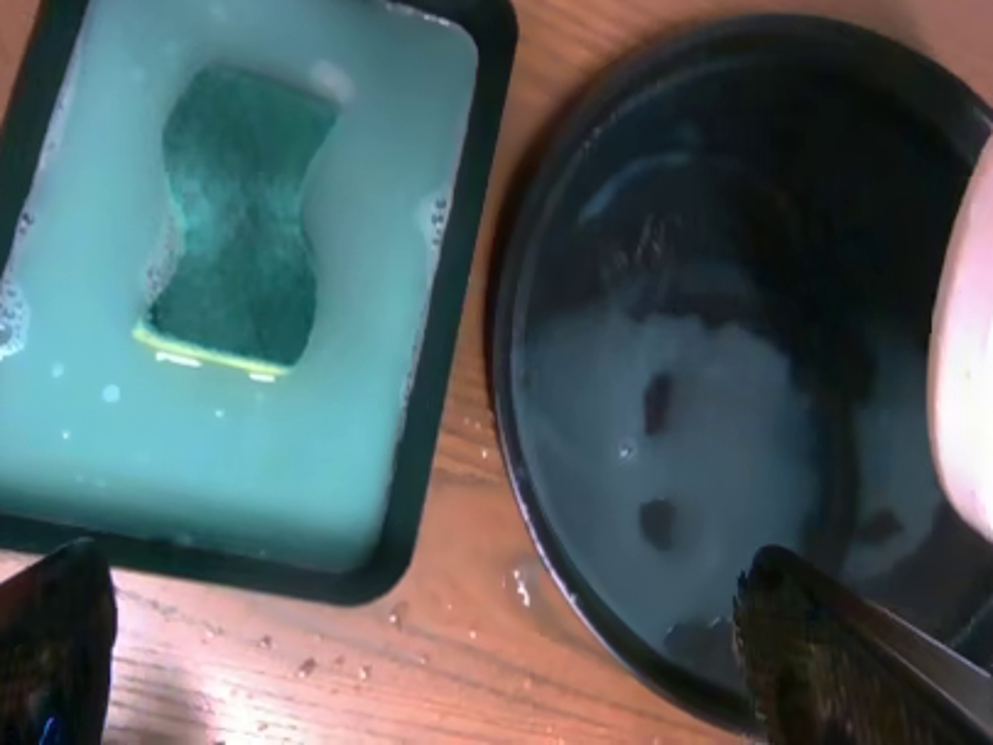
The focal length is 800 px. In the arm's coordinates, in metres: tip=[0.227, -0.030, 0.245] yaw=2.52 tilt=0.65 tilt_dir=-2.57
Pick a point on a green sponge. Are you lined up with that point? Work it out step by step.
Green sponge: at (243, 221)
Where the gripper would land, going straight down: (262, 465)
Offset right in the picture ≈ -0.013 m
Offset up in the picture ≈ 0.097 m
Picture right, in the arm's axes = (cos(yaw), sin(yaw)) = (cos(2.52), sin(2.52)) = (-0.813, 0.582)
Picture up, in the arm's axes = (-sin(yaw), cos(yaw)) = (-0.582, -0.813)
Move = offset right · picture right + offset up · picture up = -0.013 · (-0.813, 0.582) + 0.097 · (-0.582, -0.813) = (-0.046, -0.086) m
New position = tip + move = (0.227, -0.030) + (-0.046, -0.086) = (0.181, -0.116) m
Distance to move = √((-0.046)² + (-0.086)²) = 0.098 m
Lined up (within 0.02 m)? 0.098 ≥ 0.02, so no
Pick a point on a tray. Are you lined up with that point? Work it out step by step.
Tray: at (719, 354)
Where the gripper would land, going straight down: (262, 465)
Offset right in the picture ≈ 0.220 m
Offset up in the picture ≈ 0.053 m
Picture right, in the arm's axes = (cos(yaw), sin(yaw)) = (cos(2.52), sin(2.52)) = (-0.813, 0.582)
Picture up, in the arm's axes = (-sin(yaw), cos(yaw)) = (-0.582, -0.813)
Move = offset right · picture right + offset up · picture up = 0.220 · (-0.813, 0.582) + 0.053 · (-0.582, -0.813) = (-0.210, 0.085) m
New position = tip + move = (0.227, -0.030) + (-0.210, 0.085) = (0.017, 0.055) m
Distance to move = √((-0.210)² + 0.085²) = 0.227 m
Lined up (within 0.02 m)? 0.227 ≥ 0.02, so no
